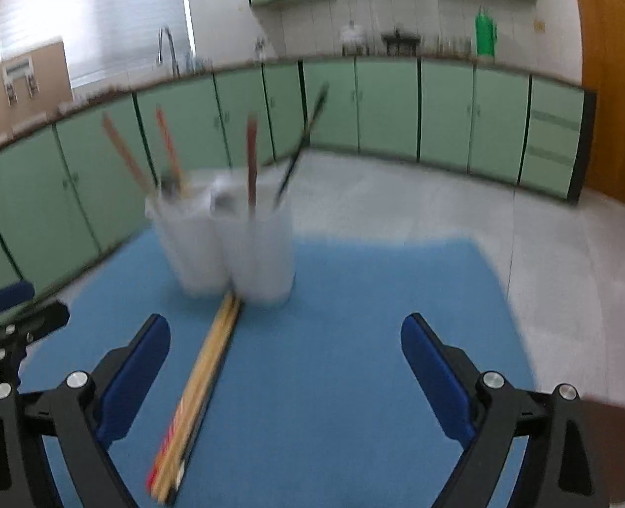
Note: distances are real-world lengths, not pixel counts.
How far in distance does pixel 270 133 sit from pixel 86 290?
1.905 metres

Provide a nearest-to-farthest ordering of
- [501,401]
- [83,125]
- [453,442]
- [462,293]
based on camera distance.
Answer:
[501,401] → [453,442] → [462,293] → [83,125]

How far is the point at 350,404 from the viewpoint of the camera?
0.759 feet

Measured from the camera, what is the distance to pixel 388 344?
10.97 inches

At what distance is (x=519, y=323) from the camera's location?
0.863 metres

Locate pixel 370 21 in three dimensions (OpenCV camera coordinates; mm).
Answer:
(538, -1923, 1969)

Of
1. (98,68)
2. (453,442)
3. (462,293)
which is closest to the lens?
(453,442)

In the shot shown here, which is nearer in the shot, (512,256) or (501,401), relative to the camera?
(501,401)

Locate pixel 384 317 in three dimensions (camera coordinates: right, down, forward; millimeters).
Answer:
(76, 67, 306)

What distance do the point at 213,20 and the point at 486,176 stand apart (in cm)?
237.4

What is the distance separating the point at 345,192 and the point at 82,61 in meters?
1.892

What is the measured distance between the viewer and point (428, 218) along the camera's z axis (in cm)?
144.1

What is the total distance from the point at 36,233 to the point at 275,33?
2667mm

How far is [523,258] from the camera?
1122 mm

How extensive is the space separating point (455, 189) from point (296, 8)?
2.248 meters

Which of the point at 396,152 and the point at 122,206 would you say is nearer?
the point at 122,206

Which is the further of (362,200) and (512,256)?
(362,200)

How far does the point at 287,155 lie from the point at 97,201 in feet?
4.834

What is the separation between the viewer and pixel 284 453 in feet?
0.648

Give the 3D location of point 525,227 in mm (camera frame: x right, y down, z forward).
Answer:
(1131, -121, 1313)

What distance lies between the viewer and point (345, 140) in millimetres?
2241

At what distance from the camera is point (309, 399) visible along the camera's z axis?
0.238 m

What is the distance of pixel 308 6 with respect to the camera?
214.1cm
